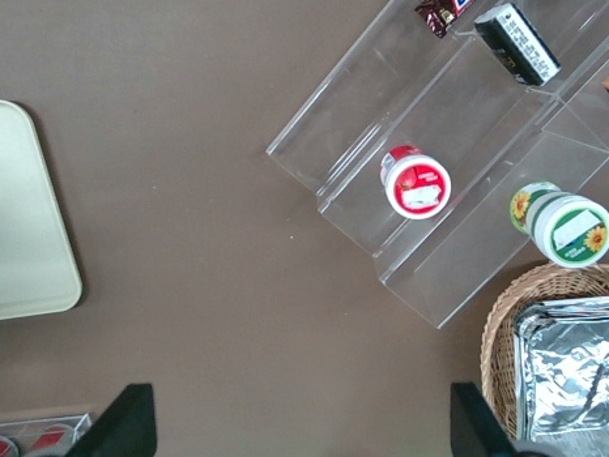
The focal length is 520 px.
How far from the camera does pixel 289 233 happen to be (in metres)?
0.63

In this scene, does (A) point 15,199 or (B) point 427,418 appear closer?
(A) point 15,199

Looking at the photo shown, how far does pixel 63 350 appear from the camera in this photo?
69.1 centimetres

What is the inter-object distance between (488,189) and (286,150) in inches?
9.19

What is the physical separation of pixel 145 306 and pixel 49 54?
0.31 m

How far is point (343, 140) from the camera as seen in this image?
1.936ft

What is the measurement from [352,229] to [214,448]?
0.37 metres

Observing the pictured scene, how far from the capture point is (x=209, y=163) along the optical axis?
608 millimetres

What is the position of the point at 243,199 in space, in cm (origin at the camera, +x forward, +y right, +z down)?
(62.0, -7.1, -3.5)

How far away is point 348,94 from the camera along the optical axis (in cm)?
57.3

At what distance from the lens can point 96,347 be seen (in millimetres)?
688

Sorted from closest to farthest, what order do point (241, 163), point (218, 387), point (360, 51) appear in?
1. point (360, 51)
2. point (241, 163)
3. point (218, 387)

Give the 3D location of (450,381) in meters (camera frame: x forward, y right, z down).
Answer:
(0.691, 0.195, 0.205)

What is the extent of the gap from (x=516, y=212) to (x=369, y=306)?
0.26m

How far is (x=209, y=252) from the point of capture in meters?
0.64

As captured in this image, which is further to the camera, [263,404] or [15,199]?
[263,404]

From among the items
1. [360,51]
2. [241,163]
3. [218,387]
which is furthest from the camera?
[218,387]

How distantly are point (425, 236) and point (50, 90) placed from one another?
17.52 inches

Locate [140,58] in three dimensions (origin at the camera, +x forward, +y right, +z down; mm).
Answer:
(573, -178, -186)

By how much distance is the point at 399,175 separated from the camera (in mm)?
401

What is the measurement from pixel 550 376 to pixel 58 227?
0.61 meters

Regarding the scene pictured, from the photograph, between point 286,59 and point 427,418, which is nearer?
point 286,59

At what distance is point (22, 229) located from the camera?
0.64 m
